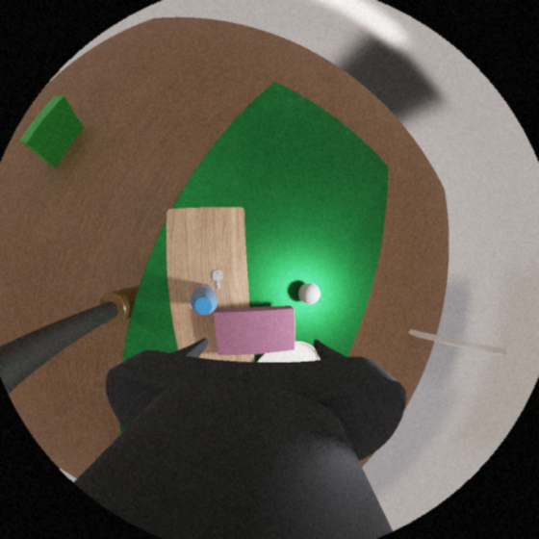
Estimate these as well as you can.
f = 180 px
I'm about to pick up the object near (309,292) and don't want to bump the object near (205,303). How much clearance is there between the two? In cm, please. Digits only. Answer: 23
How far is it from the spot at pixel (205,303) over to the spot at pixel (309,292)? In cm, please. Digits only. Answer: 29
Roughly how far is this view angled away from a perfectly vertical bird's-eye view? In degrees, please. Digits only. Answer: 20
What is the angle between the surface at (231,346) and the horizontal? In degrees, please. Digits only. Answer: 13
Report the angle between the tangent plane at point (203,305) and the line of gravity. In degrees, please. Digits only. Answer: 90
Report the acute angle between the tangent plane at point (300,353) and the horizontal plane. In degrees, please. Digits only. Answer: 1
